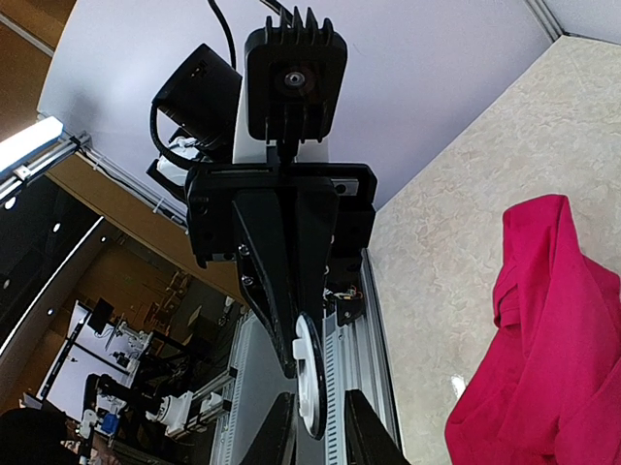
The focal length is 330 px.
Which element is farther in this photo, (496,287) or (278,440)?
(496,287)

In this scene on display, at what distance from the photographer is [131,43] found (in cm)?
58.5

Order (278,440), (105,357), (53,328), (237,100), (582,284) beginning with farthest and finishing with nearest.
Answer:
(53,328) → (105,357) → (582,284) → (237,100) → (278,440)

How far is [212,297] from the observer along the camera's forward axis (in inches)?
166.25

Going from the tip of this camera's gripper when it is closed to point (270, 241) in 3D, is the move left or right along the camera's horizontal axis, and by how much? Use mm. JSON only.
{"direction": "left", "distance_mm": 19}

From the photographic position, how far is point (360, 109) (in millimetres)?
698

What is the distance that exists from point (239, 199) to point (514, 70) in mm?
801

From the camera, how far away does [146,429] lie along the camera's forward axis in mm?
2590

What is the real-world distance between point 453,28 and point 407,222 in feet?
1.475

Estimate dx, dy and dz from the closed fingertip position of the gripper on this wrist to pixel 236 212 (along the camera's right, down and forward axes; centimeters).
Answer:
(-3.5, -6.2, 5.1)

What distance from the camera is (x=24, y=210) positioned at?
304.8 centimetres

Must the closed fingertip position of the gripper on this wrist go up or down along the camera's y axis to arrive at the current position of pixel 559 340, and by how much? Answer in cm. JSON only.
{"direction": "down", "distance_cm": 4.5}

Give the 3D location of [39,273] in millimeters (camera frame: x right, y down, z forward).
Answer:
(-4042, 602, 3700)

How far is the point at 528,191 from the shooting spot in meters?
0.437

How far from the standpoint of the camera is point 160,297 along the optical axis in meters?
4.555

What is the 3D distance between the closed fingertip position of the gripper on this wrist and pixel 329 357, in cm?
55.0

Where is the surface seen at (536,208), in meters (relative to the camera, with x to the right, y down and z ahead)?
(0.251, -0.027, 0.313)

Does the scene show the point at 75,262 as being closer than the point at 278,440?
No

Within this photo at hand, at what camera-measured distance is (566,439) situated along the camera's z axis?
0.168 metres

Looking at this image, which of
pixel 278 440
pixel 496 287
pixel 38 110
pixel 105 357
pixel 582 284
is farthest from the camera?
pixel 105 357

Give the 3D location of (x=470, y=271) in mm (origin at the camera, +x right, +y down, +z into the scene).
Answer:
(236, 58, 458)

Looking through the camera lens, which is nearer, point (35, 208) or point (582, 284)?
point (582, 284)

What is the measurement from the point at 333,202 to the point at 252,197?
0.119ft

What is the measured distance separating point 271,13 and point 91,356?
3.533m

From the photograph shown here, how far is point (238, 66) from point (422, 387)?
2.218 feet

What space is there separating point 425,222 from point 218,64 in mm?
514

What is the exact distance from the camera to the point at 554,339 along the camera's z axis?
23.8 centimetres
